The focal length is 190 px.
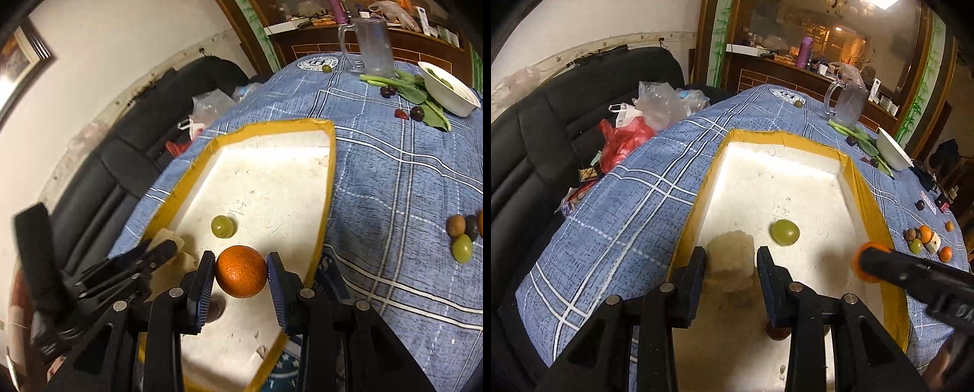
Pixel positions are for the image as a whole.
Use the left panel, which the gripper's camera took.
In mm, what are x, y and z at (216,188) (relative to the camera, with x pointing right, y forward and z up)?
(-35, 262, 11)

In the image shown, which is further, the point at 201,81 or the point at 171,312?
the point at 201,81

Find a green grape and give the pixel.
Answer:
(222, 226)

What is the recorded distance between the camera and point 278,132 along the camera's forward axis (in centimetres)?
23.4

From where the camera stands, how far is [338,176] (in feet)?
0.62

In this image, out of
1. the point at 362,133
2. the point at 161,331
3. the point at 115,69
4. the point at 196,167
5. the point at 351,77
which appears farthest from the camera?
the point at 115,69

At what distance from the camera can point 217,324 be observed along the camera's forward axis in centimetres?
14.5

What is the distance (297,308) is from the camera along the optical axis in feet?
0.22

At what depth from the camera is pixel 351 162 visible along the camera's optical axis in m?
0.19

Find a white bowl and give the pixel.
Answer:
[448, 86]

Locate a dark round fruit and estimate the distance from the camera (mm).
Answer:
(215,307), 156 mm

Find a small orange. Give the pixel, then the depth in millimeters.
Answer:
[241, 271], 104 millimeters

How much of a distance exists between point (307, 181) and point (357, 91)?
248 millimetres

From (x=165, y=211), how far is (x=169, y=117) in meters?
0.87

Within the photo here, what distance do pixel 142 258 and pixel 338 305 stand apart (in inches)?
6.11

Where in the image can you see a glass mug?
(373, 45)

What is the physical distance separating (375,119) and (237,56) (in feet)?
5.09

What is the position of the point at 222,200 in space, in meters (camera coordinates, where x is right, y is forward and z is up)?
(-0.025, 0.243, -0.006)

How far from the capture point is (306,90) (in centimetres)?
33.2

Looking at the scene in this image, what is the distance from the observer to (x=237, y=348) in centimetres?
12.3

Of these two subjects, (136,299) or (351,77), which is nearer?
(136,299)

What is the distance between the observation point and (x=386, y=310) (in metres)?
0.09
